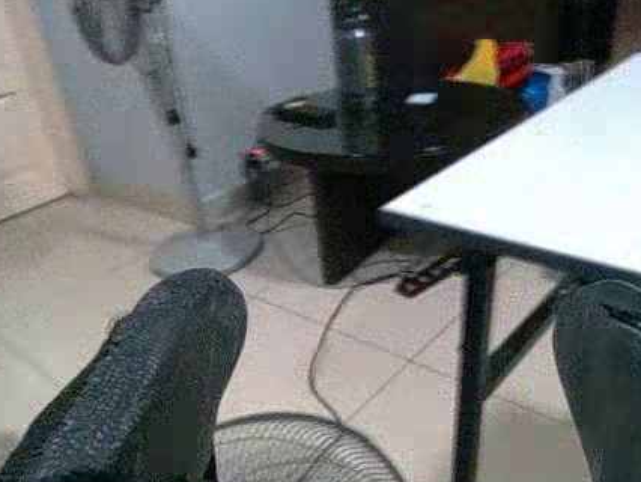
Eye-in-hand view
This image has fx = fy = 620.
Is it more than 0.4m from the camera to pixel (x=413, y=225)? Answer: yes
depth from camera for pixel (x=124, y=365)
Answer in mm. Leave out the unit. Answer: 69
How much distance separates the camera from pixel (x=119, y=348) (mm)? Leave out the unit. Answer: 72
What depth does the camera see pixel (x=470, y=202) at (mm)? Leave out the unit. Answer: 540
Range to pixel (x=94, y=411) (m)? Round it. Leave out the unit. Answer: 0.06
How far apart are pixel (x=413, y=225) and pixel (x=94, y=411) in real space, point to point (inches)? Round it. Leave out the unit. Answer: 18
